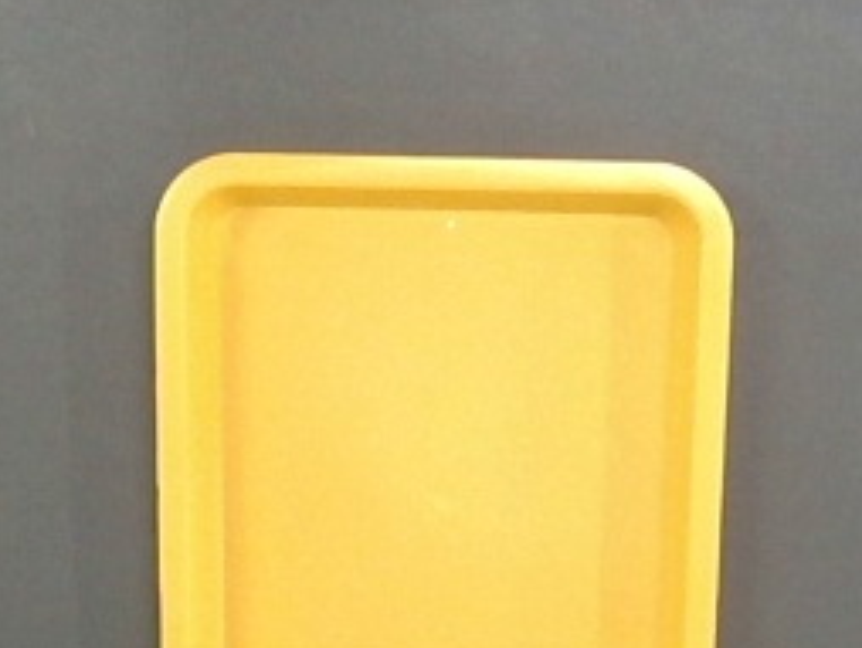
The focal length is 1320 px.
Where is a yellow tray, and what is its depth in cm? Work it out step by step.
Pixel: (442, 371)
Endpoints: (160, 497), (716, 506)
Size in pixels = √((716 − 160)² + (506 − 497)²) = 556 px
True size ≈ 26.4 cm
Distance from the camera = focal length × true size / size in pixels = 1320 × 26.4 / 556 = 62.7 cm
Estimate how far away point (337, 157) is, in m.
0.601
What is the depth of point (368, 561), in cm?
65.4
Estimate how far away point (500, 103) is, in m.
0.624
